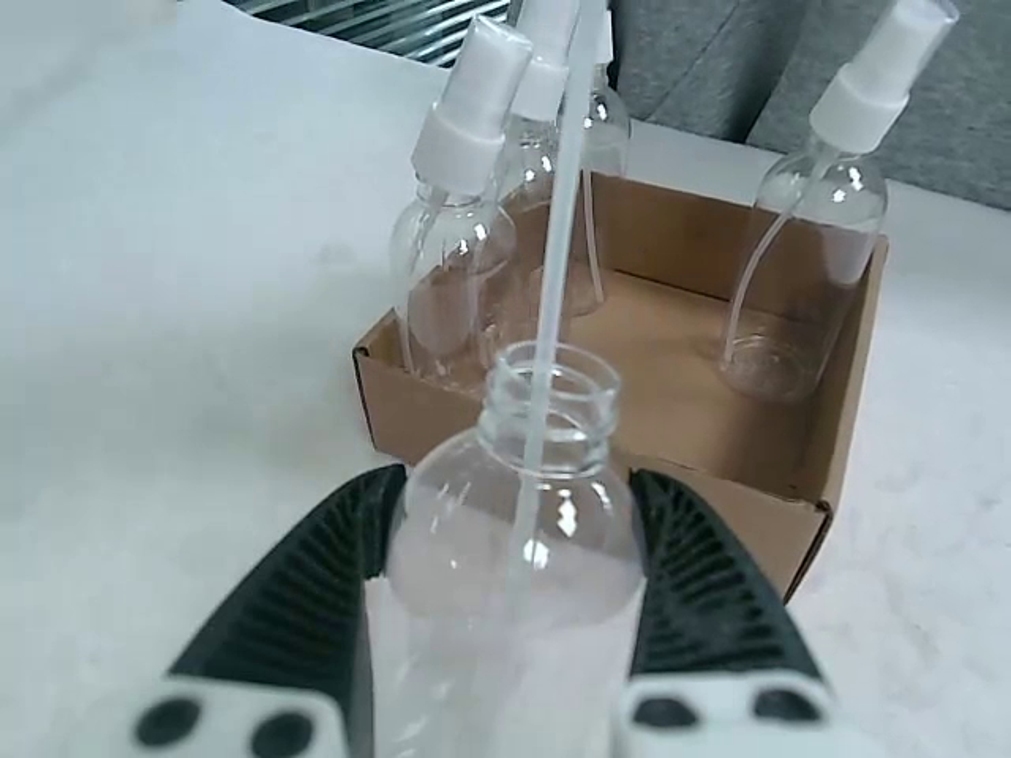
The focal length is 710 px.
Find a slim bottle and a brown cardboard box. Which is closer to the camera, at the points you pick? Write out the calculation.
Slim bottle: at (447, 559), depth ≈ 11.2 cm
Brown cardboard box: at (763, 461), depth ≈ 26.5 cm
Compare the depths: 11.2 < 26.5
Closer to the camera: slim bottle
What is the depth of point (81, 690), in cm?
20.5
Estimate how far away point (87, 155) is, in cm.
44.1
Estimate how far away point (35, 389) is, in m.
0.293
